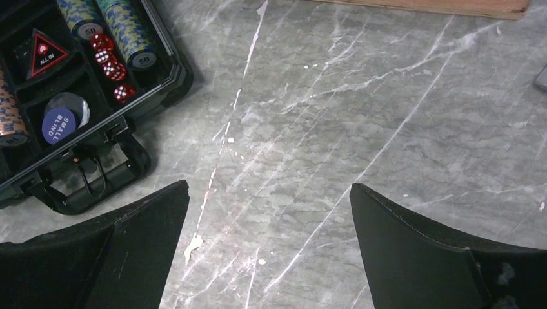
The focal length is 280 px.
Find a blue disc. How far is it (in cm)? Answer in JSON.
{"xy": [59, 125], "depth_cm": 34.1}
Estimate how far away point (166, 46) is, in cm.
29.8
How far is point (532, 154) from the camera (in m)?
0.282
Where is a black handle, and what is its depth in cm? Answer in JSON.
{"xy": [75, 204], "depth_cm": 32.9}
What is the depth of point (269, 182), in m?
0.320
